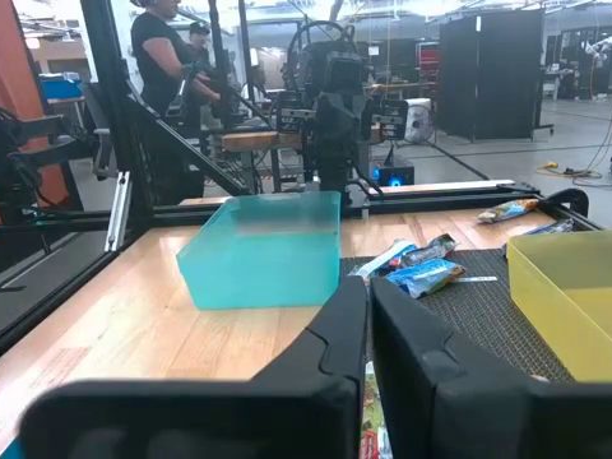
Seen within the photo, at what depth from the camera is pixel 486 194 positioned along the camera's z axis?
778 millimetres

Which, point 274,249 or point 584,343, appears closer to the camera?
point 584,343

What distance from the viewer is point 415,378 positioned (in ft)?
0.23

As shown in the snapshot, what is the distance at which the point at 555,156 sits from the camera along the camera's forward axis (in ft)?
14.81

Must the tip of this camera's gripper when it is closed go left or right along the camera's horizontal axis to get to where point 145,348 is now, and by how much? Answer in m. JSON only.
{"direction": "left", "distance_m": 0.179}

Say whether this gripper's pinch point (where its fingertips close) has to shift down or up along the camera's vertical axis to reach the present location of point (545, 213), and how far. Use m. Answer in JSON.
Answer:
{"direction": "up", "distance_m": 0.045}

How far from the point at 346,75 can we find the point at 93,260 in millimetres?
477

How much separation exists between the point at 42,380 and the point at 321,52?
20.99 inches

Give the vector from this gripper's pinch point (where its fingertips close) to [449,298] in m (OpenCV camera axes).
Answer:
(0.144, 0.060, 0.345)

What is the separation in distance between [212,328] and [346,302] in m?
0.39

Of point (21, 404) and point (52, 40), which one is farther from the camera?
point (52, 40)

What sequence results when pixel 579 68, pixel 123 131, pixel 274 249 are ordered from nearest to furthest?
pixel 274 249, pixel 123 131, pixel 579 68

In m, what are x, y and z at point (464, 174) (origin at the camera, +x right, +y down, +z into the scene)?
(1.626, -0.568, 4.100)

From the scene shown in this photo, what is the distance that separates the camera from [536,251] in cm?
43.4

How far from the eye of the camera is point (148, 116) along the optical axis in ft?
2.37

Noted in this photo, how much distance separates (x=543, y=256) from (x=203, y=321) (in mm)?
382

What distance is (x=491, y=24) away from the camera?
5035 millimetres

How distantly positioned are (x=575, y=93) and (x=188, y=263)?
6216 mm

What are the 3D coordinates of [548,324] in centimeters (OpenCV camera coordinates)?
(21.7, 8.5, 35.2)

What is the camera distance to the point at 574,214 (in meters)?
0.63

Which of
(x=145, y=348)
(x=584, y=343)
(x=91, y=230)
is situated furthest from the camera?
(x=91, y=230)

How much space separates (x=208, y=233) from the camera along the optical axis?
0.60 meters

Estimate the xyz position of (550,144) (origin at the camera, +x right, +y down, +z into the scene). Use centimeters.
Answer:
(308.3, -107.1, 496.5)

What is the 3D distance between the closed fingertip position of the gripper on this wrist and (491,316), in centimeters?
35.8

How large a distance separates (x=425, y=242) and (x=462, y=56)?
216.11 inches

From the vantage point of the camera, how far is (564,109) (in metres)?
5.45

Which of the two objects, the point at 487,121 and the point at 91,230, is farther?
the point at 487,121
